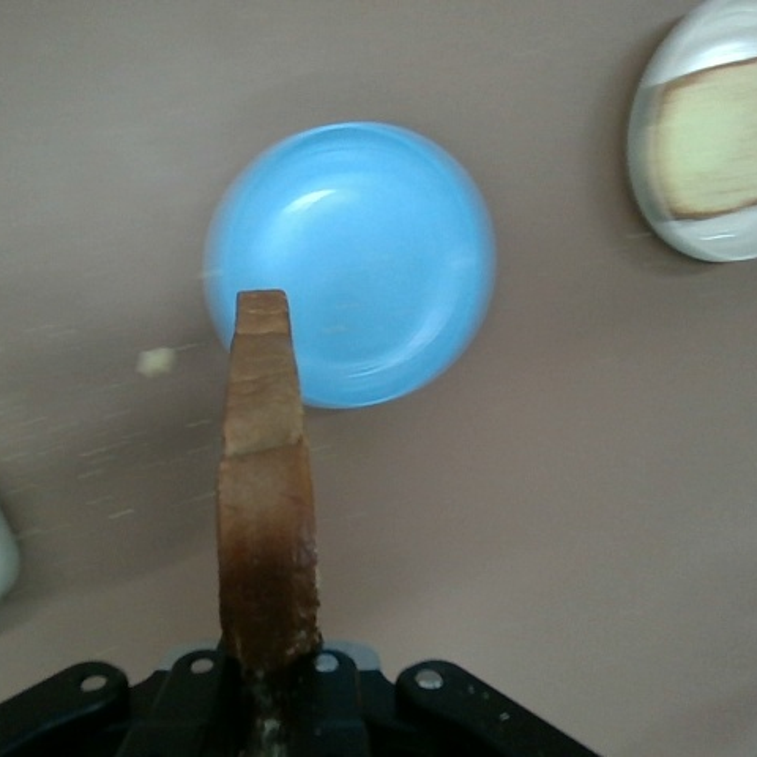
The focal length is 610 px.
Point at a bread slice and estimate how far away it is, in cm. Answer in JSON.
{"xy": [729, 149], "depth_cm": 46.1}
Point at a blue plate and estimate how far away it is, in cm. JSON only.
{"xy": [358, 220], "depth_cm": 43.8}
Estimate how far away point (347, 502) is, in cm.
50.6
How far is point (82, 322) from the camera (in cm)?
42.8
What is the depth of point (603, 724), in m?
0.629
